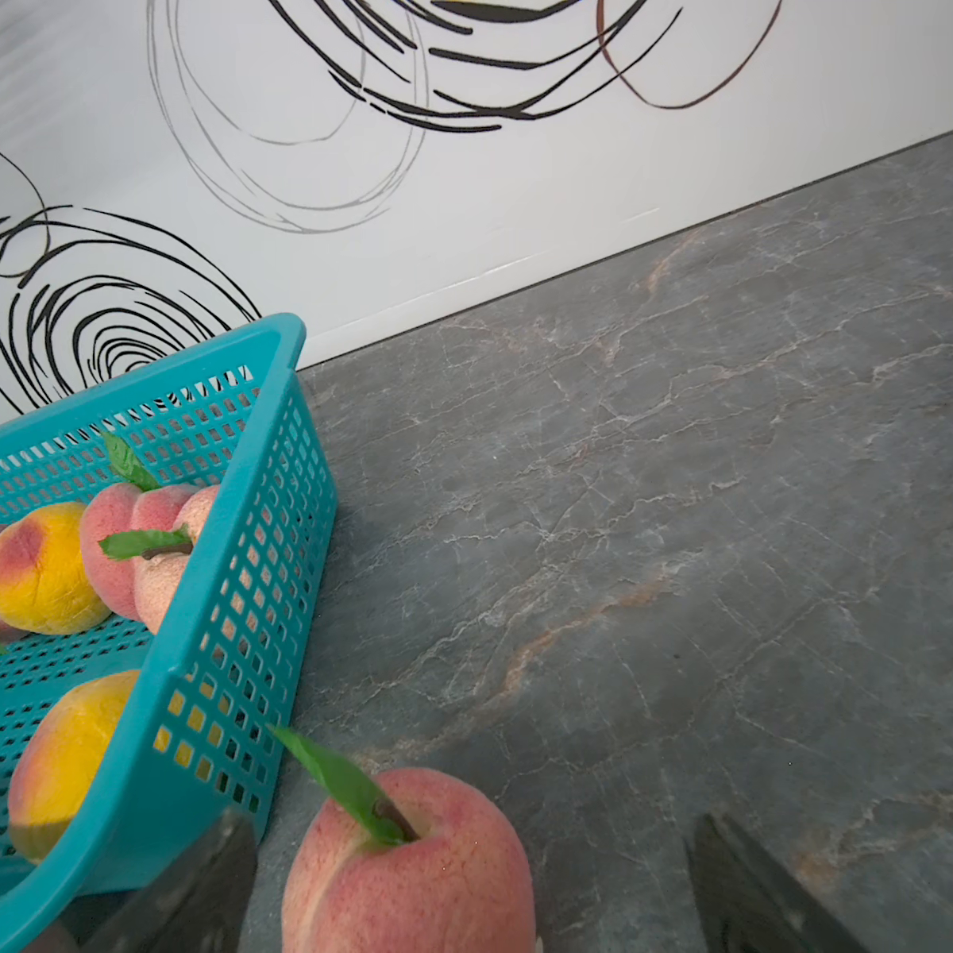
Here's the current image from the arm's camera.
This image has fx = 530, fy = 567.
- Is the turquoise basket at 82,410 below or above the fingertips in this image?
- The turquoise basket at 82,410 appears above the fingertips in the image.
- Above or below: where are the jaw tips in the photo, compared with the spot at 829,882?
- The jaw tips appear above the spot at 829,882 in the photo.
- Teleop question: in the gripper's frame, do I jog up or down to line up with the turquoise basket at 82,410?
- For pointing at the turquoise basket at 82,410, the required vertical shift in the end effector's frame is down.
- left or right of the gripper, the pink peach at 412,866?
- left
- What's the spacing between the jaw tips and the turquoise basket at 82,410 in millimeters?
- 362mm.
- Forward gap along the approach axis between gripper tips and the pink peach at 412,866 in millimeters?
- 18mm or so.
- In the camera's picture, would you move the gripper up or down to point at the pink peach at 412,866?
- Head down to aim at the pink peach at 412,866.
